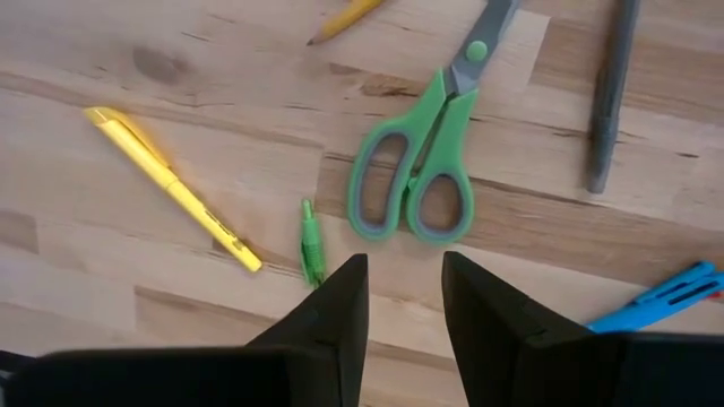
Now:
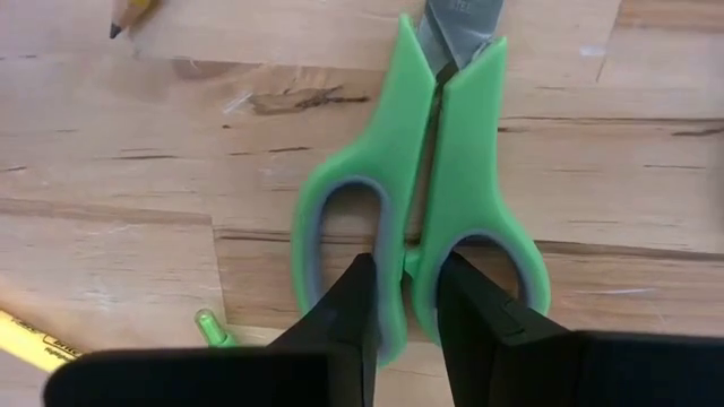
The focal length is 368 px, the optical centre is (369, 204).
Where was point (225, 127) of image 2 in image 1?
[345, 98]
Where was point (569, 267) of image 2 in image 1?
[502, 198]
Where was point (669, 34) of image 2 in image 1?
[550, 88]
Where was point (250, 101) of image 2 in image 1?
[361, 88]
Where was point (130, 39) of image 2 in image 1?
[314, 50]
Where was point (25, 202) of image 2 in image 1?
[224, 123]
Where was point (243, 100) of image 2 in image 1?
[358, 87]
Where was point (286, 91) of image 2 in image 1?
[380, 85]
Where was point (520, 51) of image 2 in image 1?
[488, 85]
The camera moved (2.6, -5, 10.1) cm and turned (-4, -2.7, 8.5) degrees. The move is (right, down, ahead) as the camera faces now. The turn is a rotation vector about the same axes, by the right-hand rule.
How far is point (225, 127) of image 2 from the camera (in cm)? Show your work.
Match in image 1: (345, 98)
Lens distortion: small
With the camera's turn undone = (345, 98) rotated by (4, 2.7, -8.5) degrees = (344, 74)
Shift in x = 344 - 225 = 119 px
Pixels from centre = 344 - 369 = -25 px
Depth = (focal length × move right - pixels from centre × move ahead) / shift = (368 × 2.6 - (-25) × 10.1) / 119 = (956.8 - (-252.5)) / 119 = 1209.3 / 119 = 10.2 cm
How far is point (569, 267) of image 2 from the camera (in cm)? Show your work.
Match in image 1: (502, 198)
Lens distortion: small
With the camera's turn undone = (502, 198) rotated by (4, 2.7, -8.5) degrees = (518, 151)
Shift in y = 151 - 267 = -116 px
Pixels from centre = 151 - 204 = -53 px
Depth = (focal length × move down - pixels from centre × move ahead) / shift = (368 × (-5) - (-53) × 10.1) / (-116) = (-1840 - (-535.3)) / (-116) = -1304.7 / (-116) = 11.2 cm
